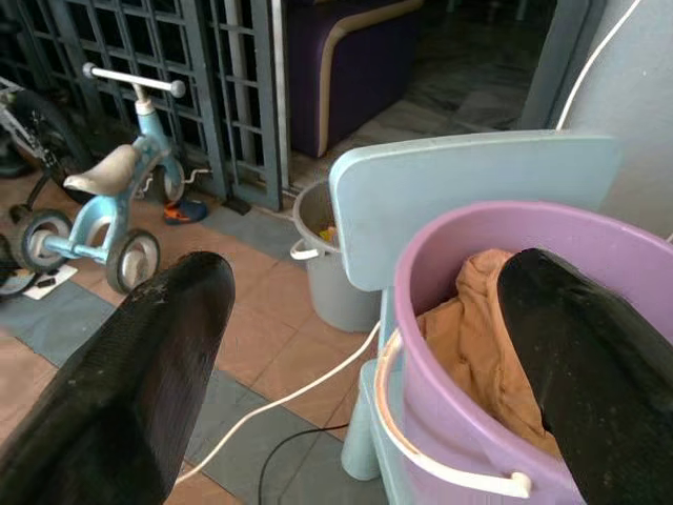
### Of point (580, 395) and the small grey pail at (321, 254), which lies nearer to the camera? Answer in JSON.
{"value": "point (580, 395)"}

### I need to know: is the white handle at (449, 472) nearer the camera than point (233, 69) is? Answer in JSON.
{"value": true}

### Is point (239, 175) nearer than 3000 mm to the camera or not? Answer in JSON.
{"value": true}

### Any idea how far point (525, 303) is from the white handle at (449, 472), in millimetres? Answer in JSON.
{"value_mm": 245}

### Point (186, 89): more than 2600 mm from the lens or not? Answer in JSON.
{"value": false}

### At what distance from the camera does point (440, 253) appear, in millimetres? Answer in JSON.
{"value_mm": 462}

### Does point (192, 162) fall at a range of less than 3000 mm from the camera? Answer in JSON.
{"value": true}

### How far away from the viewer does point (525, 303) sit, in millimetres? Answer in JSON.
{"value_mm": 90}

